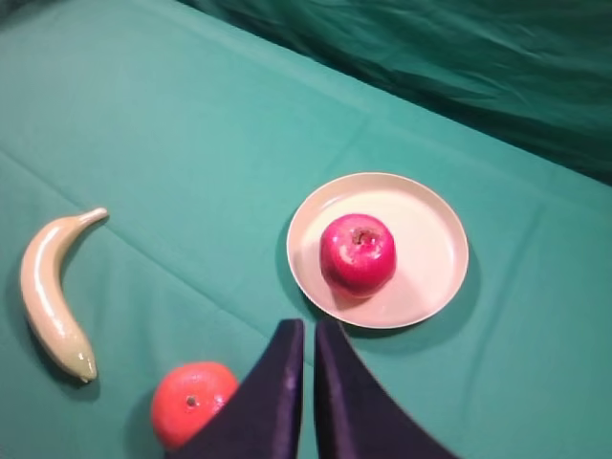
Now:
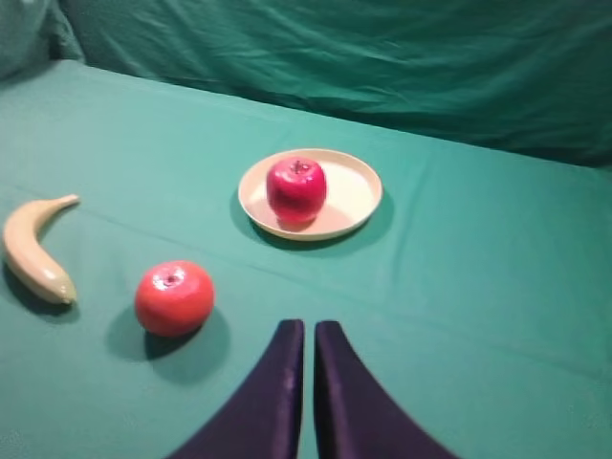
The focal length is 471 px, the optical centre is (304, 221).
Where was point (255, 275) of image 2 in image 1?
hidden
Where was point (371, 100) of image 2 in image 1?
[476, 91]
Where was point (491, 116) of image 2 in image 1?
out of view
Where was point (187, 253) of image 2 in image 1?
[221, 318]
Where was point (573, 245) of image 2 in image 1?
out of view
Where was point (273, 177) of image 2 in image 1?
[328, 247]
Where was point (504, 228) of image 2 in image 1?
out of view
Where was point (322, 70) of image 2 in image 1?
[418, 41]
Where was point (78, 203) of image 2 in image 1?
[107, 217]
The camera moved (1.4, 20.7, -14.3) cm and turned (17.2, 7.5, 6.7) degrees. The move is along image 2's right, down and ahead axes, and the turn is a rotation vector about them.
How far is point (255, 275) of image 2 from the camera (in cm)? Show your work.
In image 1: hidden, so can't triangulate
Depth by eye ≈ 52.7 cm
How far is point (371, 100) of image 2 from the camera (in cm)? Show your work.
In image 1: (476, 91)
Lens distortion: small
Corrected for the turn = (476, 91) rotated by (-17.2, -7.5, -6.7) degrees = (396, 223)
Parallax in y = 223 - 100 = 123 px
Pixels from centre = 223 - 221 = 2 px
Depth = (focal length · move down - pixels from centre · move ahead) / parallax = (471 · 20.7 - 2 · (-14.3)) / 123 = (9749.7 - (-28.6)) / 123 = 9778.3 / 123 = 79.5 cm
